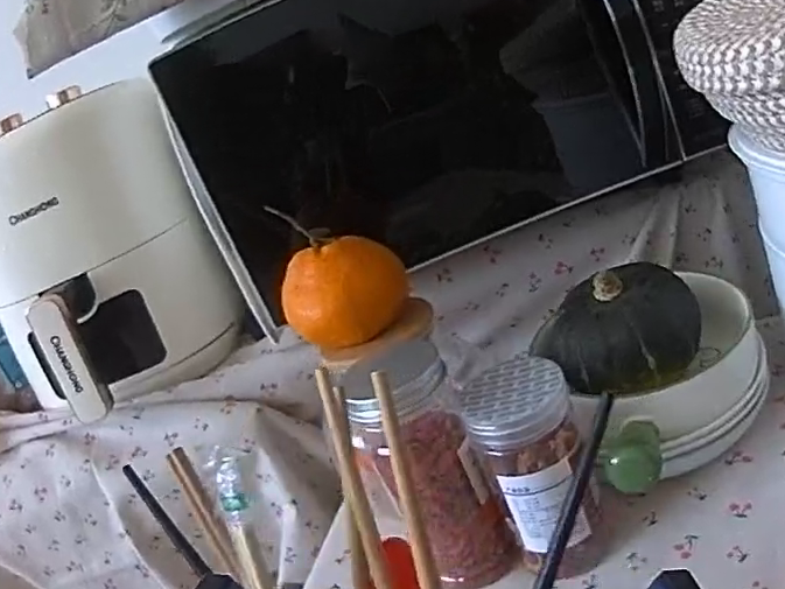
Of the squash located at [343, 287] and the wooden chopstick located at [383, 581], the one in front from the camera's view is the wooden chopstick.
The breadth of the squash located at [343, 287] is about 8.0 centimeters.
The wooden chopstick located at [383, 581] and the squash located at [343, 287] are 25.1 centimeters apart.
